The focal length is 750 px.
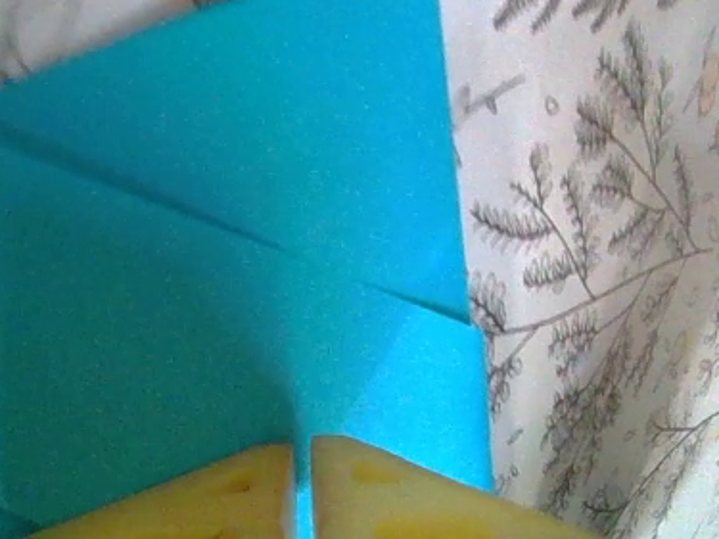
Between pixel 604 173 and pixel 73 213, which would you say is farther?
pixel 604 173

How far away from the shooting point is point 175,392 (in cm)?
7.9

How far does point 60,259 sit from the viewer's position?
0.065 m

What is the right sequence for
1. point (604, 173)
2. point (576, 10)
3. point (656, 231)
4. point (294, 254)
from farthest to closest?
point (656, 231), point (604, 173), point (576, 10), point (294, 254)

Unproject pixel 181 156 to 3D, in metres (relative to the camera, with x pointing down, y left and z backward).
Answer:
(-0.011, 0.018, -0.072)

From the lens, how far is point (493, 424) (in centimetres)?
13.6

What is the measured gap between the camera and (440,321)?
0.110 meters

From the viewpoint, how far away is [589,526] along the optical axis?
0.184 metres

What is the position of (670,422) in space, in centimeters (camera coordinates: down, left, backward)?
(4.0, -8.1, -20.9)

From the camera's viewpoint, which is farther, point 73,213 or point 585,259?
point 585,259

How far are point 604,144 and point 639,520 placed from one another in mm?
117

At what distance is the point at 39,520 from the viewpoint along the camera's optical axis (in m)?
0.072

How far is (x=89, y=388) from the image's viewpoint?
0.234 ft

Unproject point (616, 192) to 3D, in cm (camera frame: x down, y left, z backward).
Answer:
(-1.5, -5.0, -15.0)

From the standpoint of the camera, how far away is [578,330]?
15.2cm

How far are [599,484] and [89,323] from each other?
0.145 meters

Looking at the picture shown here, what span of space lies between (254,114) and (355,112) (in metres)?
0.015

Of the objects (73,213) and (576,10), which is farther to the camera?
(576,10)

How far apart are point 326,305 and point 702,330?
0.153 m

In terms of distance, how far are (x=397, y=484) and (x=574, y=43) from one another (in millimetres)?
80

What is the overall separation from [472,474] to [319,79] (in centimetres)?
7.5

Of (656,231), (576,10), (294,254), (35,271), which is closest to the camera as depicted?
(35,271)

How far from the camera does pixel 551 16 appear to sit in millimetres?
116
